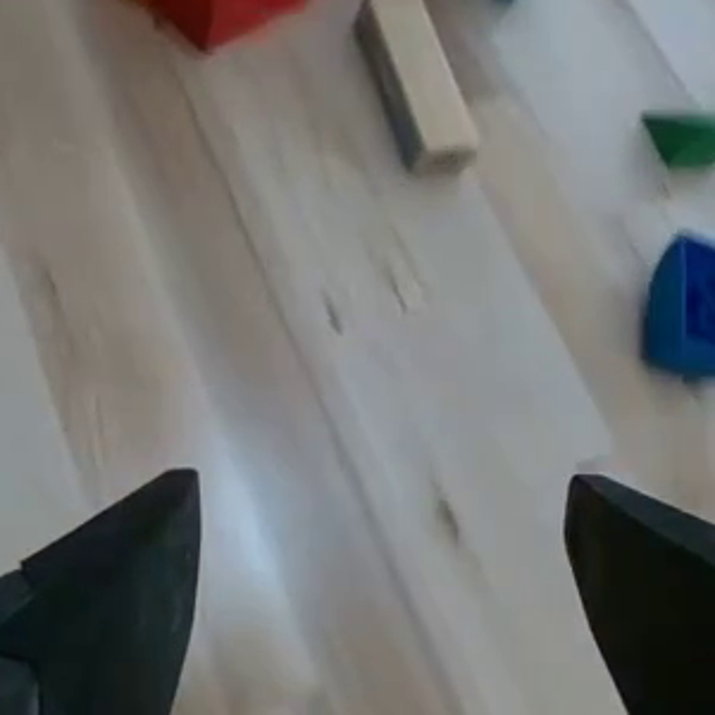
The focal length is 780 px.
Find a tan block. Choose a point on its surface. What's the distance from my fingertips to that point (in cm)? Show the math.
Where the fingertips would meet: at (395, 502), depth ≈ 10.9 cm
Tan block: at (418, 77), depth ≈ 29.3 cm
Forward = object depth − fingertip depth = 29.3 − 10.9 = 18.4 cm
Right of the fingertips ≈ 2.7 cm
Down from the fingertips ≈ -13.0 cm
Total distance = √(forward² + right² + down²) = √(18.4² + 2.7² + (-13.0)²) = 22.7 cm
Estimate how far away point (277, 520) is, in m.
0.230
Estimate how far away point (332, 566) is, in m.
0.230
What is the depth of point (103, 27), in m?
0.279
